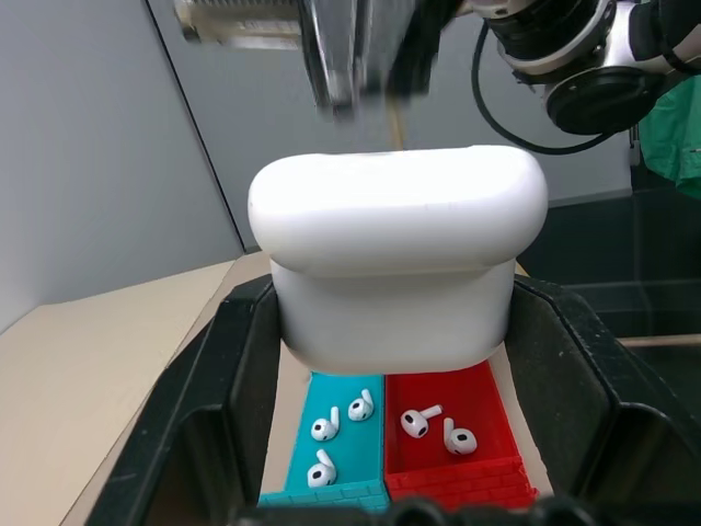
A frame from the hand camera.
What's the distance to the white case at 394,263 from the camera position, in metres?
It's 0.074 m away.

i need the depth for the spot at pixel 463,334
Measure in metres.
That's 0.088 m.

Can you tell how far the spot at pixel 230,334 is from the camera, in metres?
The camera is 0.072 m from the spot at pixel 230,334.

Give me the range from the camera to the spot at pixel 484,496. Measure in metres.
Roughly 0.220 m.

